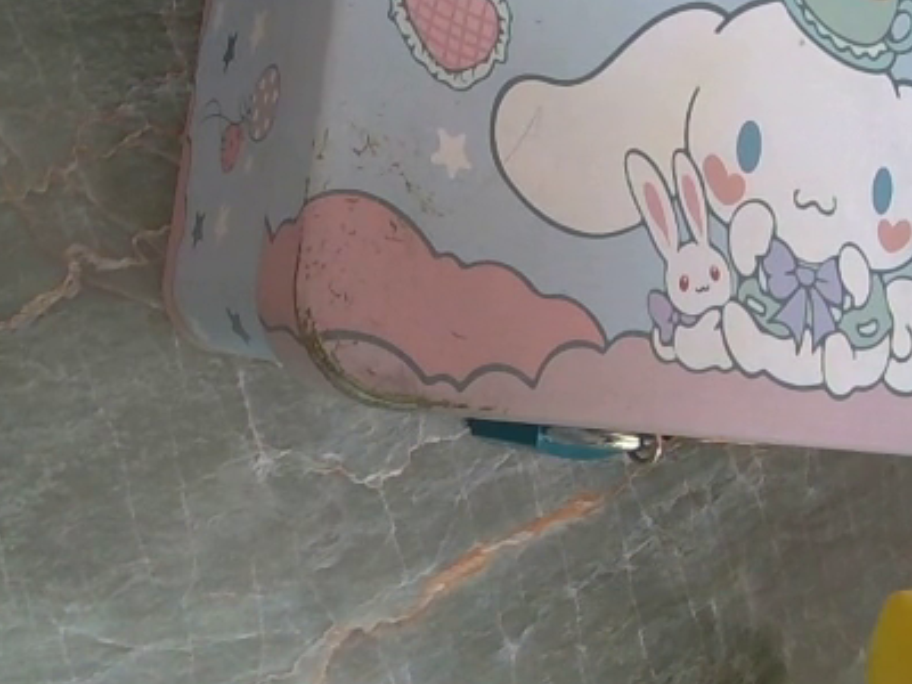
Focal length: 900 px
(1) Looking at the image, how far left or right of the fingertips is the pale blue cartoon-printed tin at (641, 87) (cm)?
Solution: right 3.1
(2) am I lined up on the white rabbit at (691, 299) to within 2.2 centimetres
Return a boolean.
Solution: False
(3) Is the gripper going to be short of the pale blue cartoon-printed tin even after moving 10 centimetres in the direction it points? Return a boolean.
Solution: False
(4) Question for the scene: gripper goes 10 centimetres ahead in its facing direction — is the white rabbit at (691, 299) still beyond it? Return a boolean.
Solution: False
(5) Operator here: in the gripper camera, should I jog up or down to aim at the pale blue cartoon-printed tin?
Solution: up
